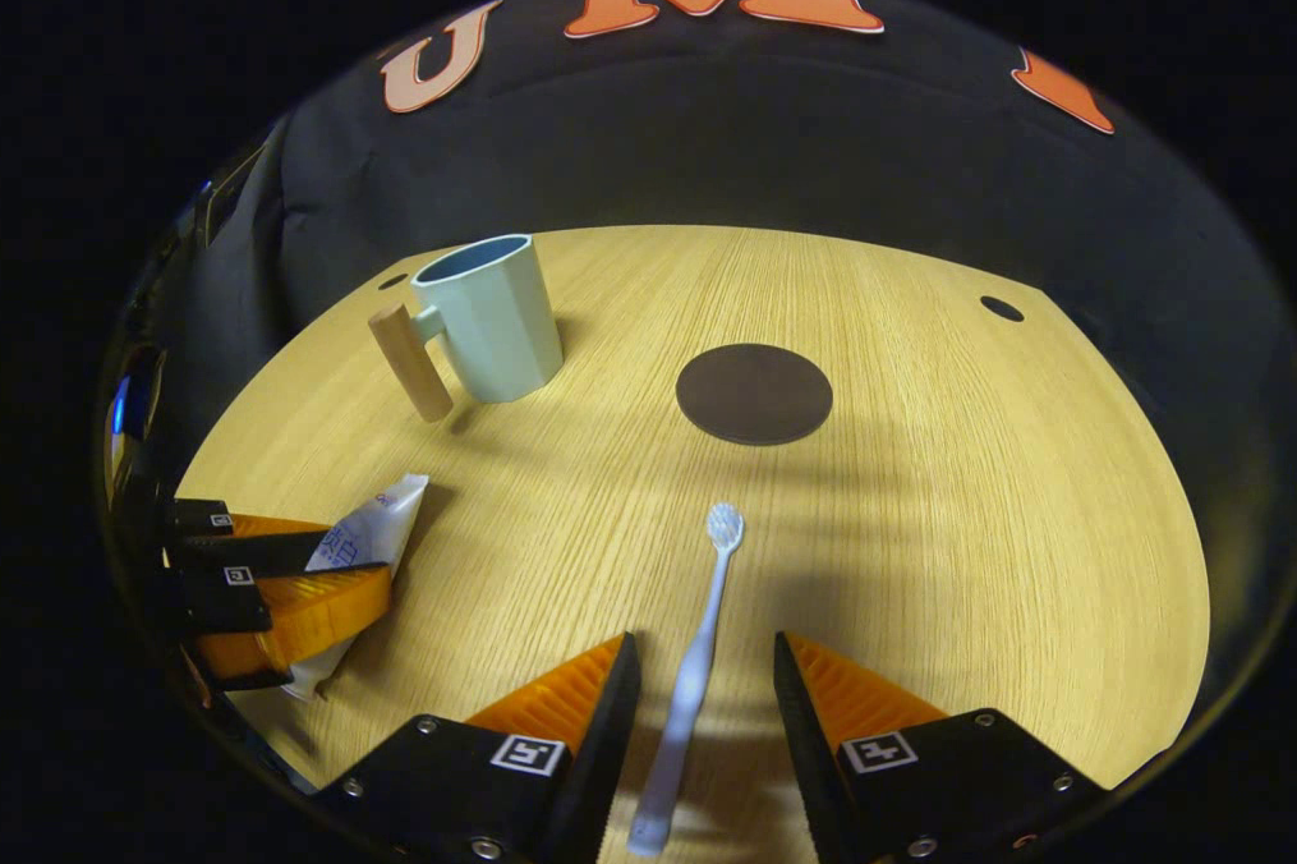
1. depth of the cup
About 7.5 inches from the camera.
2. Measure the width of the dark round coaster from the image.
That'd be about 3.7 inches.
3. From the table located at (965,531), how far is the cup located at (490,320)?
Around 10.9 inches, point to point.
4. Tell me how far into the scene the toothbrush sits, measured from the camera.
Roughly 5.2 inches from the viewpoint.
5. Is the dark round coaster or the table the nearer one?
Should be the table.
